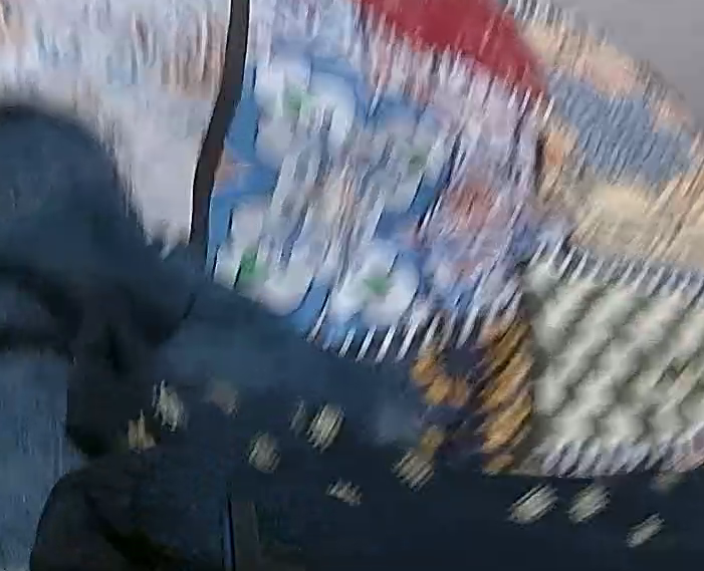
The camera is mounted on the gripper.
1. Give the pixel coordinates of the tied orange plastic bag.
no tied orange plastic bag in view
